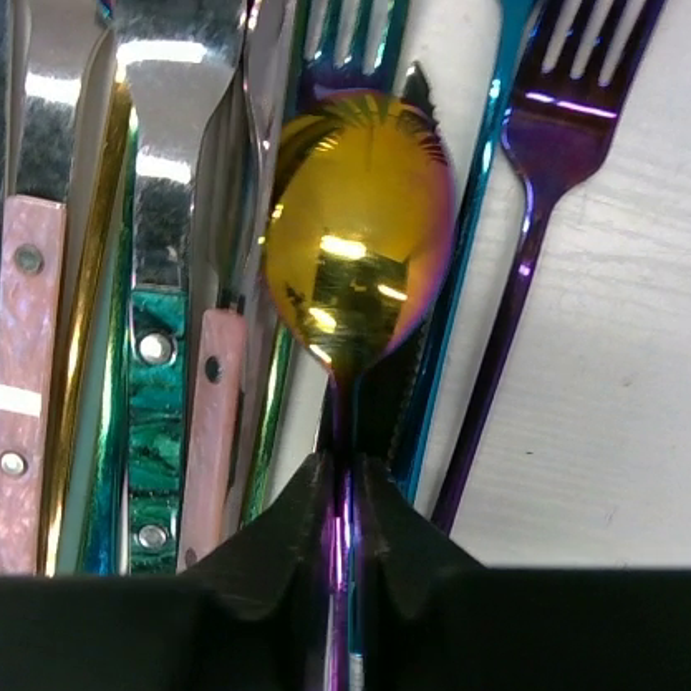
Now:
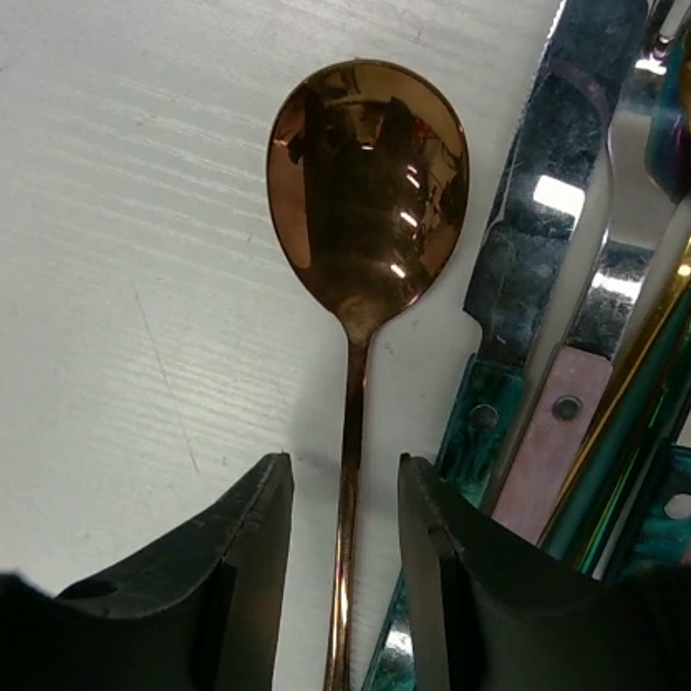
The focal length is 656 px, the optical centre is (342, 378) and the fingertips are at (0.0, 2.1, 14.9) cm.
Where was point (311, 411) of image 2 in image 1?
out of view
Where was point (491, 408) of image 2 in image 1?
out of view
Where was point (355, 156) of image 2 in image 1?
out of view
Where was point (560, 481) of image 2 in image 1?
[47, 340]
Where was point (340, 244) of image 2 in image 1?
out of view
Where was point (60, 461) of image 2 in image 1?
out of view
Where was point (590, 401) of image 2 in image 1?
[50, 248]
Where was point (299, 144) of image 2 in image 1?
out of view
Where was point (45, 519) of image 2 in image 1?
out of view
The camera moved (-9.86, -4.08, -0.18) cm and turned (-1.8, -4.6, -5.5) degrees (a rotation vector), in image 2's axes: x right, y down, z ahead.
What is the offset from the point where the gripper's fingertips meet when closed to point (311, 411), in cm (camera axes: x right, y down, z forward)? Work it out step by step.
Same point in image 1: out of view, so can't triangulate
Depth by eye ≈ 15.6 cm
Right of the camera = (x − centre x) × depth ÷ focal length = (311 − 342) × 15.6 ÷ 656 = -0.7 cm
Down from the camera = (y − centre y) × depth ÷ focal length = (411 − 378) × 15.6 ÷ 656 = 0.8 cm
Offset = (right, down, depth) − fingertips = (-0.7, 0.8, 15.6) − (0.0, 2.1, 14.9) = (-0.7, -1.3, 0.7) cm
Would the fingertips close on that exact spot? maybe
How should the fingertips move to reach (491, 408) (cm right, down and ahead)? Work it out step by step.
Same point in image 1: out of view, so can't triangulate
Depth by eye ≈ 14.4 cm
Right of the camera = (x − centre x) × depth ÷ focal length = (491 − 342) × 14.4 ÷ 656 = 3.3 cm
Down from the camera = (y − centre y) × depth ÷ focal length = (408 − 378) × 14.4 ÷ 656 = 0.7 cm
Offset = (right, down, depth) − fingertips = (3.3, 0.7, 14.4) − (0.0, 2.1, 14.9) = (3.3, -1.4, -0.5) cm
Would the fingertips close on that exact spot? maybe
